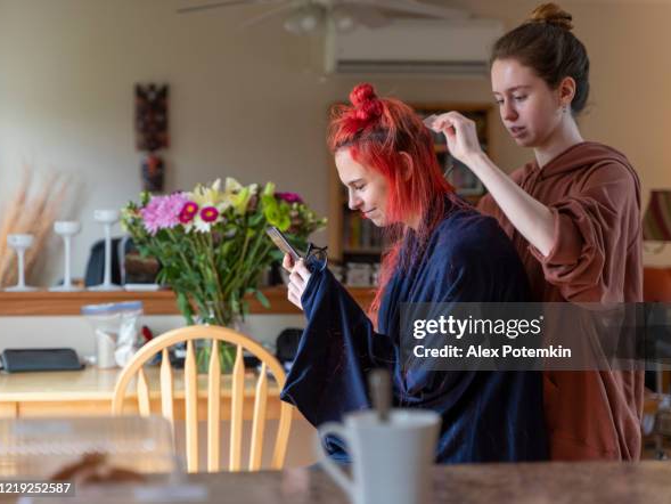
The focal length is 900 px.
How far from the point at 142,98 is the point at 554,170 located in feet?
14.0

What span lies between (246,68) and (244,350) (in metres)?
3.36

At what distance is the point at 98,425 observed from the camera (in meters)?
0.73

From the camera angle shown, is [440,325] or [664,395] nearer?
[440,325]

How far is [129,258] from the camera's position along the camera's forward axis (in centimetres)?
290

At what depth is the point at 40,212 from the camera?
5398mm

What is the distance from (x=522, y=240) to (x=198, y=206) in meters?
1.06

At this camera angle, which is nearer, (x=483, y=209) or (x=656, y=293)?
(x=483, y=209)

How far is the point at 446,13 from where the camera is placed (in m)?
4.61

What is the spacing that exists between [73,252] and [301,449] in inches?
125

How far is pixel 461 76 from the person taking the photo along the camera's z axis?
5.65 metres

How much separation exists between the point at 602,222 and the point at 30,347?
1897 millimetres

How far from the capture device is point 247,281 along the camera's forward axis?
8.24 feet

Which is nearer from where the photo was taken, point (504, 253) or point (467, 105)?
point (504, 253)

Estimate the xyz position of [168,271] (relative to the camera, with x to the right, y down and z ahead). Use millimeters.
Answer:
(-458, 55, 2474)

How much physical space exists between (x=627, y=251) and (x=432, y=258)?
13.7 inches

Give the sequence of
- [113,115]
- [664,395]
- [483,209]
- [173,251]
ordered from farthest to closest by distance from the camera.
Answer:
[113,115] > [664,395] > [173,251] > [483,209]

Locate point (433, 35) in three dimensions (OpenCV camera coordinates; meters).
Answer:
(0.59, -1.31, 5.48)

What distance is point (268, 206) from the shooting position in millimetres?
2418

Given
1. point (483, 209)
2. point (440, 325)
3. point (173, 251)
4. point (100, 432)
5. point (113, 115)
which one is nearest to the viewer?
point (100, 432)

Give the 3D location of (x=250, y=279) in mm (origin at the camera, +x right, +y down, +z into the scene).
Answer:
(-238, 78, 2524)

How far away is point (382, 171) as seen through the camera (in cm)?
153

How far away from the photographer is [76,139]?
552 cm
